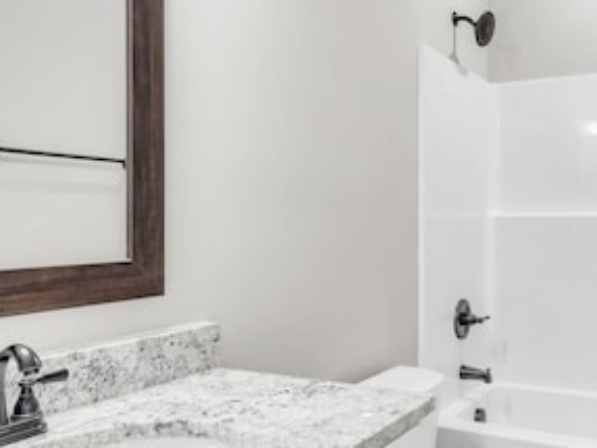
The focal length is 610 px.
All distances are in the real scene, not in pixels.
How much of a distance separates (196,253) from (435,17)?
163 cm

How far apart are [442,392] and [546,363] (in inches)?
29.4

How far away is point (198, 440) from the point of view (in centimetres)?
108

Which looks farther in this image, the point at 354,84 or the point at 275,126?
the point at 354,84

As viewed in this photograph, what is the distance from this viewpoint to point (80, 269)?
4.22ft

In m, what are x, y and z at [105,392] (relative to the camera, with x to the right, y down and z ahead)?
(-0.34, 0.31, 1.25)

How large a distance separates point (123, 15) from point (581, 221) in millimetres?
2185

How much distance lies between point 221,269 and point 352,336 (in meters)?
0.62

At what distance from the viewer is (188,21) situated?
150 centimetres

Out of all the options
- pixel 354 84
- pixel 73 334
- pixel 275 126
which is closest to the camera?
pixel 73 334

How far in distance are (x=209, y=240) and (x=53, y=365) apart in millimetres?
457

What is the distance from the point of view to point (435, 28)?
2.54m

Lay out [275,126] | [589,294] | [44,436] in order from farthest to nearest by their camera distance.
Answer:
[589,294]
[275,126]
[44,436]

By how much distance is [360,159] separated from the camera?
206 centimetres

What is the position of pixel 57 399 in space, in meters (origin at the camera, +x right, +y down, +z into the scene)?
(-0.40, 0.30, 1.18)

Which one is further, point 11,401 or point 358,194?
point 358,194

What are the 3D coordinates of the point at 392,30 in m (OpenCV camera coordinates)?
(0.36, -0.72, 2.24)

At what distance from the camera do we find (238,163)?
1.61 meters

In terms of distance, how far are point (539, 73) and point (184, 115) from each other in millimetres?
2091

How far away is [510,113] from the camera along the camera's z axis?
9.73 ft

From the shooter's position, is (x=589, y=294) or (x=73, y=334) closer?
(x=73, y=334)

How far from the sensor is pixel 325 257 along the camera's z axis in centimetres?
190

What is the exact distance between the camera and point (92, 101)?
133cm
